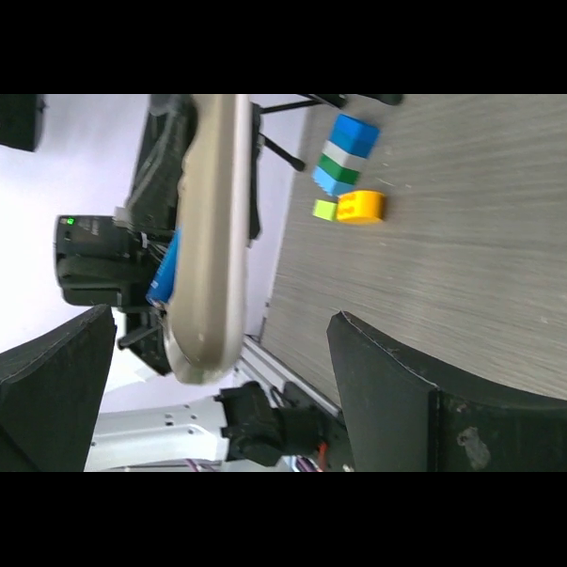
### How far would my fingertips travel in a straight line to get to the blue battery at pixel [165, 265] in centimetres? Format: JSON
{"answer_cm": 3.0}

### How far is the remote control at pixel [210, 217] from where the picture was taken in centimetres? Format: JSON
{"answer_cm": 13.3}

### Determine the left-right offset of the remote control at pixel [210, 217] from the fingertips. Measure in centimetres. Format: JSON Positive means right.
{"right_cm": -0.3}

